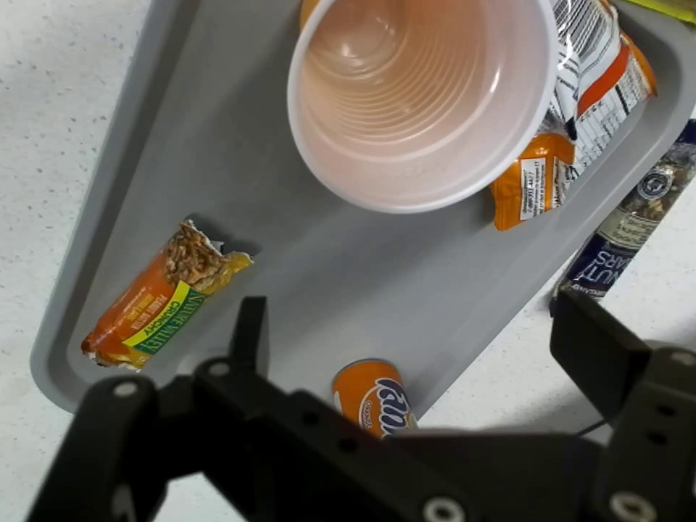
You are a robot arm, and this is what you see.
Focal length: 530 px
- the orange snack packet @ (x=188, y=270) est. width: 0.04 metres
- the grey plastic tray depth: 0.39 metres
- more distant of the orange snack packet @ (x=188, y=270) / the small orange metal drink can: the small orange metal drink can
